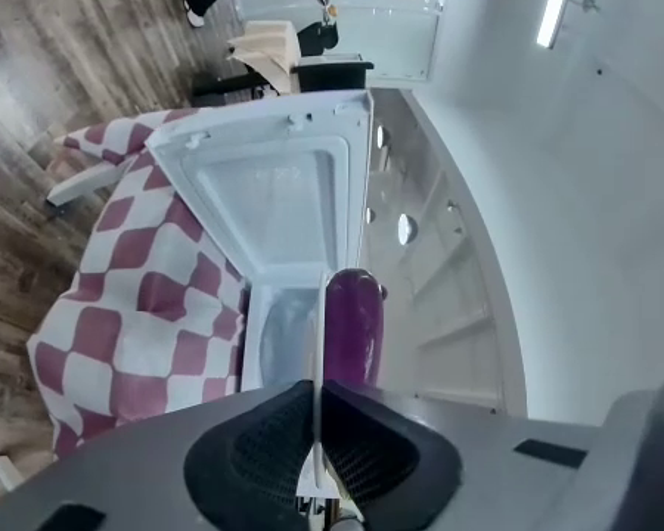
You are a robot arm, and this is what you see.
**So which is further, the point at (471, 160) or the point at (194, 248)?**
point at (471, 160)

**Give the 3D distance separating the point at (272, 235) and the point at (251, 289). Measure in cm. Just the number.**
22.4

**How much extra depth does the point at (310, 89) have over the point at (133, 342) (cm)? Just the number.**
96.1

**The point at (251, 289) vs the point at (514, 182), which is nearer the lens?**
point at (251, 289)

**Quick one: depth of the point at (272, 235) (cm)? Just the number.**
34.5

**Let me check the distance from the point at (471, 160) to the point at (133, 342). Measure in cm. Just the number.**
269.0

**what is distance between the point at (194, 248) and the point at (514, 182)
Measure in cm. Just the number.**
269.0

